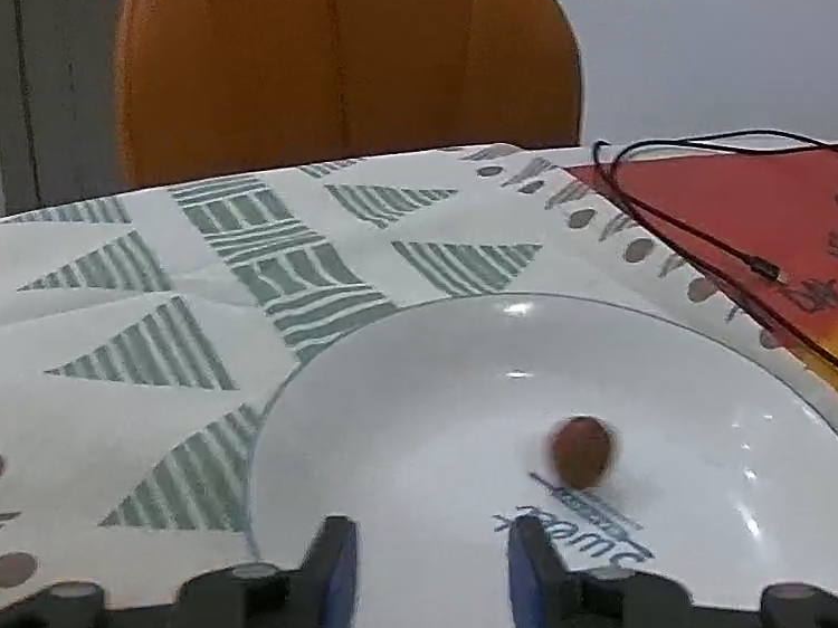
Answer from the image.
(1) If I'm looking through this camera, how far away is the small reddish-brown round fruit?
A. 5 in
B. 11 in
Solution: B
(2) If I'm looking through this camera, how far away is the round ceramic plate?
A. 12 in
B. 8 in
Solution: A
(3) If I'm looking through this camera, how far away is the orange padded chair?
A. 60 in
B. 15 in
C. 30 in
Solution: C
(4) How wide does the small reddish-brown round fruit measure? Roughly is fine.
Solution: 1 in
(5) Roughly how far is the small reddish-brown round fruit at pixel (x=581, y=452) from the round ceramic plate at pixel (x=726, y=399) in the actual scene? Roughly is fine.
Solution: 3 in
